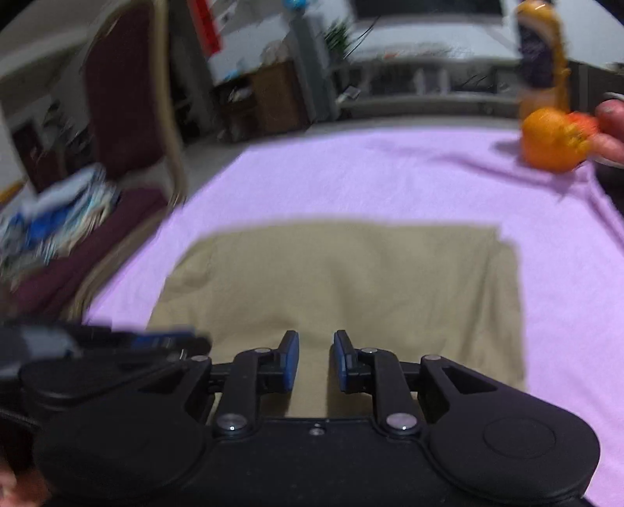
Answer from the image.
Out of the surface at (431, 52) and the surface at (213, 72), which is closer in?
surface at (431, 52)
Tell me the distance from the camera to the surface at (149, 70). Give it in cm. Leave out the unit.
39.2
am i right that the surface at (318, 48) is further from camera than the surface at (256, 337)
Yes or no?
yes
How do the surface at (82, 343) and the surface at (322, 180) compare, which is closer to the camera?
surface at (82, 343)
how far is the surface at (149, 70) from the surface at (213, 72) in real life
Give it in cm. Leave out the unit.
244.7
